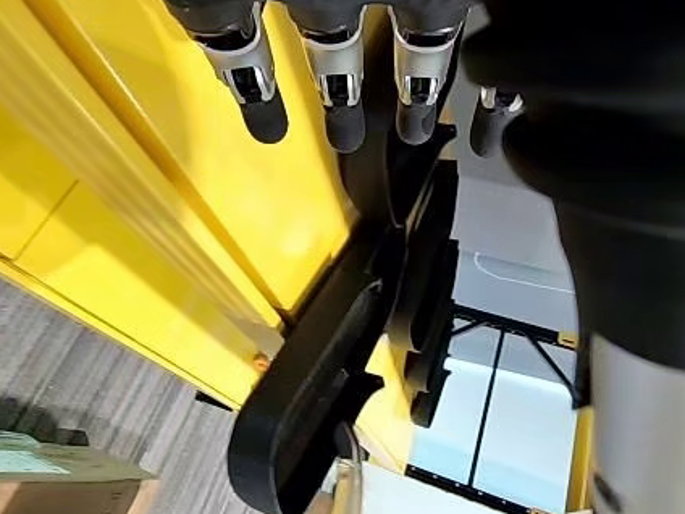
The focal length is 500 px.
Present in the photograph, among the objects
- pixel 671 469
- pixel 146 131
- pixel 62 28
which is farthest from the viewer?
pixel 146 131

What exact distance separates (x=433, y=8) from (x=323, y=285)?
13.25 inches

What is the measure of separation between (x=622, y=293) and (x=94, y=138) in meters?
0.206

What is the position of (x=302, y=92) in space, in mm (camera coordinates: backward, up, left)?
(-325, 105, 25)

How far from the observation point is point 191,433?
1535mm

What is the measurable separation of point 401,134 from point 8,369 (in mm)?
1012

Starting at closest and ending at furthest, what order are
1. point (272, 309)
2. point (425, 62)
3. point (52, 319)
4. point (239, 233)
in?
point (425, 62), point (239, 233), point (272, 309), point (52, 319)

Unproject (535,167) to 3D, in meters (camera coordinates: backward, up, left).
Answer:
(-0.064, 0.012, -0.025)

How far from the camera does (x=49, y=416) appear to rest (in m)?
1.053

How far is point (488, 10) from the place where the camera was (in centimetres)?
6.1

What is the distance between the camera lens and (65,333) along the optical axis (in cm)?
105.1

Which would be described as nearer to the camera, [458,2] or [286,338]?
[458,2]

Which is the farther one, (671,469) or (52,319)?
(52,319)

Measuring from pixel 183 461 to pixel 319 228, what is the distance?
4.441 ft

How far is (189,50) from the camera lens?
0.227m

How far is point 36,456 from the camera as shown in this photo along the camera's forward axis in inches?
36.58

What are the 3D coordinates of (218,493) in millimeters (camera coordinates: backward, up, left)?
(-1742, -798, 411)

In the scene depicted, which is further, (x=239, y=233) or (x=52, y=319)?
(x=52, y=319)

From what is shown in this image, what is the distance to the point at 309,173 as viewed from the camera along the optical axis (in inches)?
14.35

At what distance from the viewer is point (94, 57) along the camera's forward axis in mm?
189

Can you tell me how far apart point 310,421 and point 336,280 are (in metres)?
0.116

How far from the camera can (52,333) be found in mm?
1022

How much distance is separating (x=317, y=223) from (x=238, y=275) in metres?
0.102
